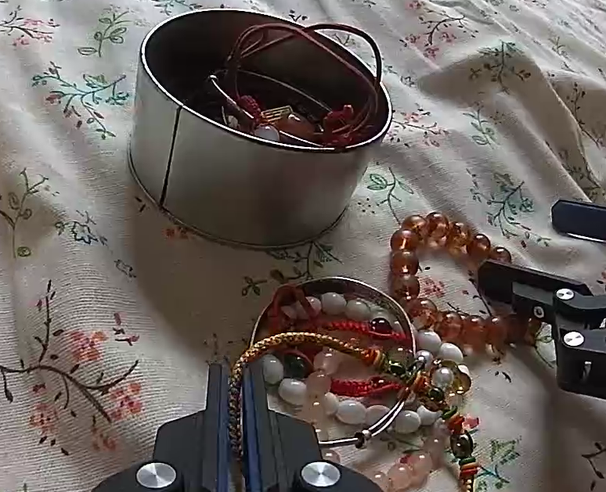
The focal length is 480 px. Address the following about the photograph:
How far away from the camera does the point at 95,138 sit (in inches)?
7.22

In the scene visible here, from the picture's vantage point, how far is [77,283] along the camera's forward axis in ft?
0.443

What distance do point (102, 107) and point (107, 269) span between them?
0.306 feet

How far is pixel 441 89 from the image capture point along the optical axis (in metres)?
0.280

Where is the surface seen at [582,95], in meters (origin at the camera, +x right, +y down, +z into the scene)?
(0.206, -0.107, 0.295)

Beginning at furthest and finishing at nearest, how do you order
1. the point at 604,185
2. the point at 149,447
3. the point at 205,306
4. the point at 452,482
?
1. the point at 604,185
2. the point at 205,306
3. the point at 452,482
4. the point at 149,447

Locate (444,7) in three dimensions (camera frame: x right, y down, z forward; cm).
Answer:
(10.9, -17.2, 31.3)

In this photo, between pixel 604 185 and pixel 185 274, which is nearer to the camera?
pixel 185 274

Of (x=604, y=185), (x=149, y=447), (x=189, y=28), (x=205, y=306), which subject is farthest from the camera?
(x=604, y=185)

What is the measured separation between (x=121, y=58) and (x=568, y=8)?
0.549m

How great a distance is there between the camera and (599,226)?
21.4 cm

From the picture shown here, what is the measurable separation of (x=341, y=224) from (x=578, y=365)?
11.1cm

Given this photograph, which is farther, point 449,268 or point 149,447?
point 449,268

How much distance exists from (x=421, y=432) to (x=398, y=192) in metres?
0.113

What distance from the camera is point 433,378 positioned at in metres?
0.157

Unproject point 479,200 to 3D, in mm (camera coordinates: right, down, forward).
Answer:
(89, -23, 231)

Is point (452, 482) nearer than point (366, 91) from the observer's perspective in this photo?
Yes

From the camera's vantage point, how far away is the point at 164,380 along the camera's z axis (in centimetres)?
12.5

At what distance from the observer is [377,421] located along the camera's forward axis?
146 millimetres

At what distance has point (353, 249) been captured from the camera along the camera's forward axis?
19.5 cm

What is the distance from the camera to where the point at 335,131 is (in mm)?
181

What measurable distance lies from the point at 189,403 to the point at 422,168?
0.161 meters

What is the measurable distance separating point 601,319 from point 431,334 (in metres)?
0.066
